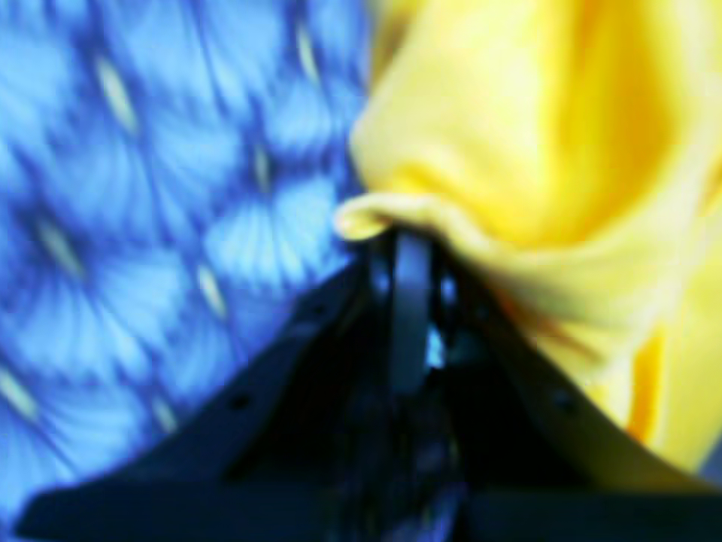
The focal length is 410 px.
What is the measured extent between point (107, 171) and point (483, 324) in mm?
74

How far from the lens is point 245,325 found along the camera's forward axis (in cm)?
9.3

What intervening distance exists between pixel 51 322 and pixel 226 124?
4.7 centimetres

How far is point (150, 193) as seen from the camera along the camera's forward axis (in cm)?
7.7

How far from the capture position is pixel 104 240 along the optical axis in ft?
0.253

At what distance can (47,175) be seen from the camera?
7.1cm

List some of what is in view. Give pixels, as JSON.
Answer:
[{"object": "fabric", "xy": [550, 114]}]

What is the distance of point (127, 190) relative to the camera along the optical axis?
0.076 meters

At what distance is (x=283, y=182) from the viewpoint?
0.087 m

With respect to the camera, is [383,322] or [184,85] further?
[383,322]

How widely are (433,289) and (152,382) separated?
2.55 inches

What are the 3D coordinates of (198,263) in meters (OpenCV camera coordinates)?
(-0.032, -0.002, 0.085)

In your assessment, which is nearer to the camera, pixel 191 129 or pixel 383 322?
pixel 191 129

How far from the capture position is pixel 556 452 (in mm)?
53

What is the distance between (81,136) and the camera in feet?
0.232

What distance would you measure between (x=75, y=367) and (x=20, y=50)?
0.176 ft

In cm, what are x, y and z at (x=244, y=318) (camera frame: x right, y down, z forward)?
(-2.5, 1.0, 9.3)
